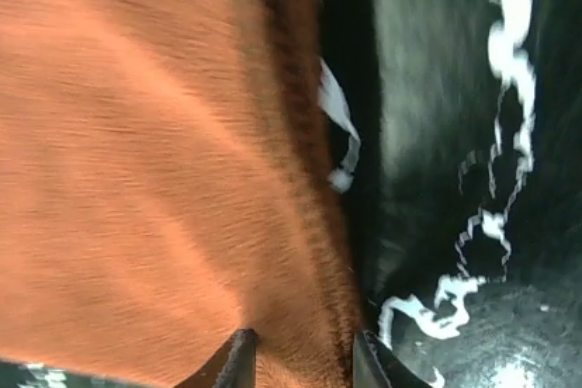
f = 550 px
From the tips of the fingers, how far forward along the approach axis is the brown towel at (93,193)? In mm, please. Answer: 45 mm
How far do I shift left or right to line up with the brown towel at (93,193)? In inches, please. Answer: 2.5 in to the left
